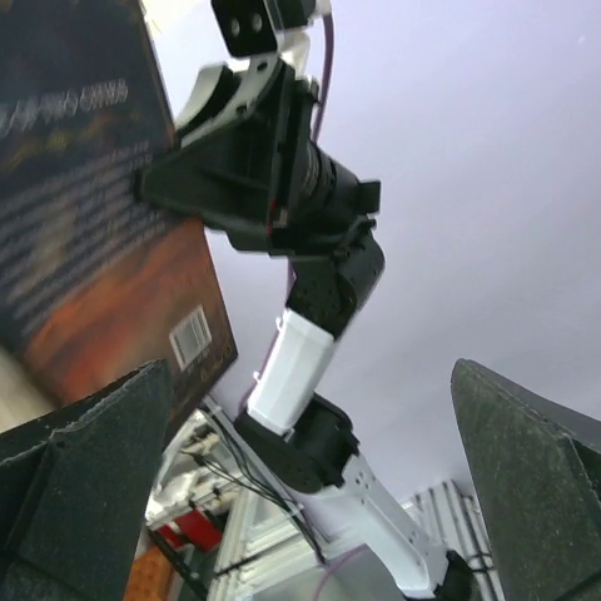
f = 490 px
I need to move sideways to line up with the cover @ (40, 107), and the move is ten centimetres left.
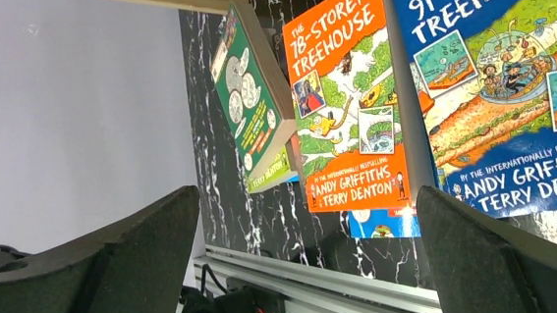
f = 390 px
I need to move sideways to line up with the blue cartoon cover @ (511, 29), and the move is thirteen centimetres right.
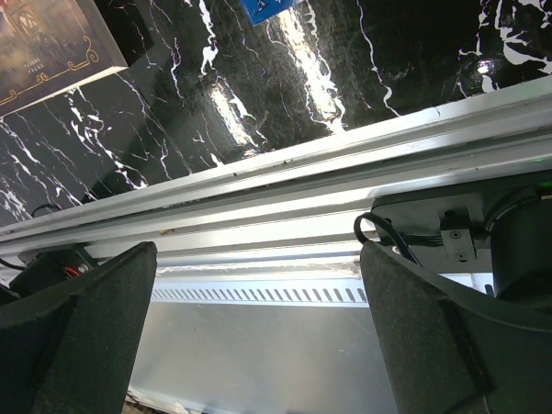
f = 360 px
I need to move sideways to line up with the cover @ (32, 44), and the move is sixteen centimetres left.
